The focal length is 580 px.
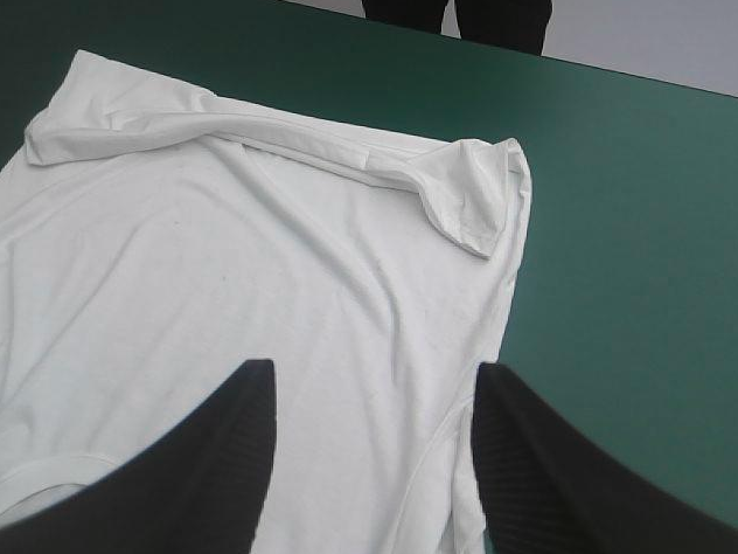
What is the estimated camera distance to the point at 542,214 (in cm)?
55.7

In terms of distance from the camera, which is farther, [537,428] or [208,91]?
[208,91]

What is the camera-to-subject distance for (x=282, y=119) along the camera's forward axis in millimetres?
600

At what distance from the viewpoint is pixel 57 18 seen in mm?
705

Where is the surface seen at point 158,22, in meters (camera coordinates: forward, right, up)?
(0.699, -0.258, 0.312)

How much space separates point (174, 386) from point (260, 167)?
0.235 meters

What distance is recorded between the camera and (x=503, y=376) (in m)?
0.112

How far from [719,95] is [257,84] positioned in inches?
20.08

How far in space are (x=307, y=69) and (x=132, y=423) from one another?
0.419 meters

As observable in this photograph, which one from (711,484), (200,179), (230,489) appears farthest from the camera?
(200,179)

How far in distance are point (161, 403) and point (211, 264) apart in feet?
0.431

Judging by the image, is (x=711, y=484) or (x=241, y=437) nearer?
(x=241, y=437)

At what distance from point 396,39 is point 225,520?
2.213 ft

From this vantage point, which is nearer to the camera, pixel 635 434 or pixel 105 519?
pixel 105 519

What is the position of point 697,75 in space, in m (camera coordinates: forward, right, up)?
(1.536, 0.878, 0.539)

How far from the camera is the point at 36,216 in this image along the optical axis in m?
0.560

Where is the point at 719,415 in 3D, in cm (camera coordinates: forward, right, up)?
(46.4, 27.6, -10.8)

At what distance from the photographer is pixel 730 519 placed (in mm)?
428

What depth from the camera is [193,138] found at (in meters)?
0.607

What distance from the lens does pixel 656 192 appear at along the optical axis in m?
0.568

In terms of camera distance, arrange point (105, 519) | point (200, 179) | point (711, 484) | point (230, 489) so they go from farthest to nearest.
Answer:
point (200, 179) > point (711, 484) > point (230, 489) > point (105, 519)

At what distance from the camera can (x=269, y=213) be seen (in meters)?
0.564

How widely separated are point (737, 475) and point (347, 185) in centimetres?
40.6
